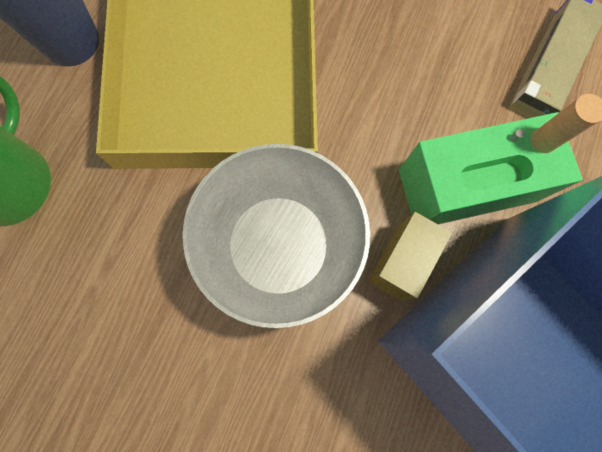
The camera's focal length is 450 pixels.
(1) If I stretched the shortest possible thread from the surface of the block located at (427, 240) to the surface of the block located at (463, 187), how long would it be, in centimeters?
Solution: 0.4 centimetres
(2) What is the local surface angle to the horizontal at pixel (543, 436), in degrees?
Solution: 0 deg
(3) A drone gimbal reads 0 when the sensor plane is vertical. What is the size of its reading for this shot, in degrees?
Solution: 78 deg
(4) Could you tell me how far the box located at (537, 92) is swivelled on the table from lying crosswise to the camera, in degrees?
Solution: 61 deg
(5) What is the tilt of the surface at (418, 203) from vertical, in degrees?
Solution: 0 deg
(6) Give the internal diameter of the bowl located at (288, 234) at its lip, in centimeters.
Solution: 13.1 centimetres
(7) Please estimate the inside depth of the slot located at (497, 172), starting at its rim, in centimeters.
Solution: 1.8 centimetres
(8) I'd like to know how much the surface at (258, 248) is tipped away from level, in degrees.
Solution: 0 deg
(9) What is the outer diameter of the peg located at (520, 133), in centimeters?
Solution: 0.6 centimetres
